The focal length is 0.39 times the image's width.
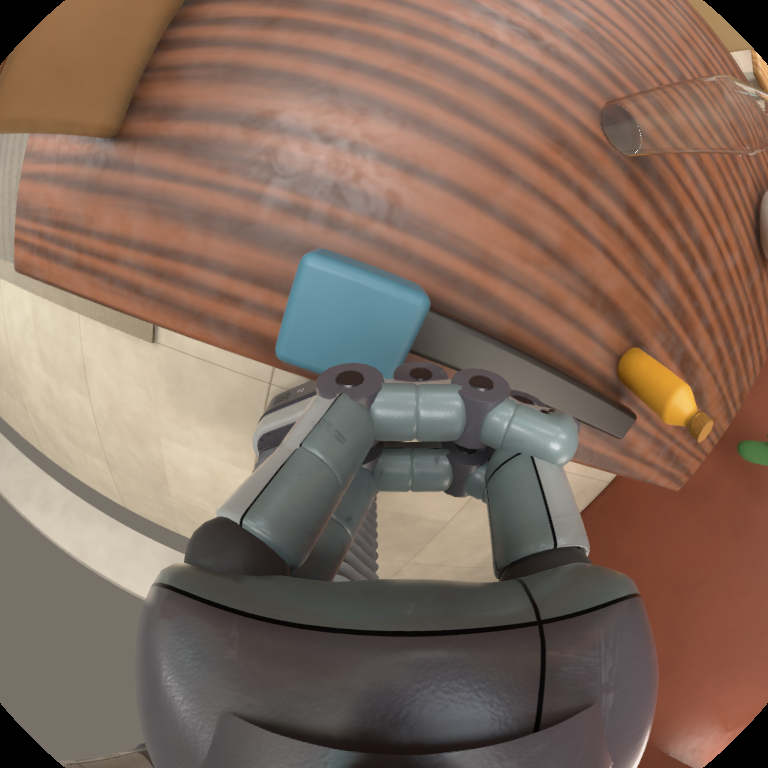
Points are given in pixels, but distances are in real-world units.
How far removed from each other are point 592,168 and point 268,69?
368 mm

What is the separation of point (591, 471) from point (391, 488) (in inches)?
82.03

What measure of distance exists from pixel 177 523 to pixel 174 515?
12.2 centimetres

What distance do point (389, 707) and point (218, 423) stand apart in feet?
5.01

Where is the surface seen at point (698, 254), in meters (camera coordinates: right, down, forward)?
(0.496, -0.204, 0.253)

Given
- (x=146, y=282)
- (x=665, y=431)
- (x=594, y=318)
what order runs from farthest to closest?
1. (x=665, y=431)
2. (x=594, y=318)
3. (x=146, y=282)

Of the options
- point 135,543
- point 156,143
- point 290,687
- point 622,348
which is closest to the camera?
point 290,687

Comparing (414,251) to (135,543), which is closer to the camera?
(414,251)

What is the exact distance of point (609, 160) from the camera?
0.21 m

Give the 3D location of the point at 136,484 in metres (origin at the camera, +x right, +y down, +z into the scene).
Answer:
(-1.810, 0.735, 1.590)

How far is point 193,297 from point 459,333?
0.985ft

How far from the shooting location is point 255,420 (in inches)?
50.99

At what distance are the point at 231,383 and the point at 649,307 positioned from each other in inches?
54.22

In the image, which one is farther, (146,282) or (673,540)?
(673,540)

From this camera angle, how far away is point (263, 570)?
0.04m

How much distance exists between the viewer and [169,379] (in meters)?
1.17

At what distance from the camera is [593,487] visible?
1676mm

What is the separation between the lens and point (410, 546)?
1870 millimetres

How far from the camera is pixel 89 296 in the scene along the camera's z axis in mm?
273

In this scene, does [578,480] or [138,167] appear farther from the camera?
[578,480]

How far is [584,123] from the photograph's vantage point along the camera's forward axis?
0.19 metres

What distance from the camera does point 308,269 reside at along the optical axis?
0.19m

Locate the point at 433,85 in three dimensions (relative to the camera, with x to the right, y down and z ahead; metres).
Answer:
(0.049, -0.294, 0.189)
